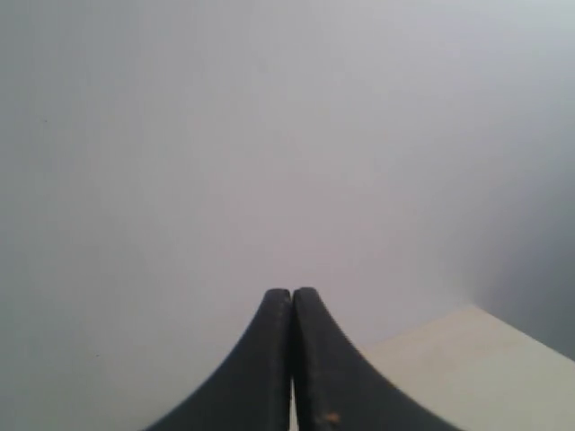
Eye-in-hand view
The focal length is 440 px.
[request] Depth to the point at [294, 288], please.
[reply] around 75.6cm
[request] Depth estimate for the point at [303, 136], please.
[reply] around 71.9cm
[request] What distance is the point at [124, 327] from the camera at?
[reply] around 71.3cm
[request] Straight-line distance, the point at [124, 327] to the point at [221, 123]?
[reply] around 36.0cm
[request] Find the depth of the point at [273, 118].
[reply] around 70.6cm
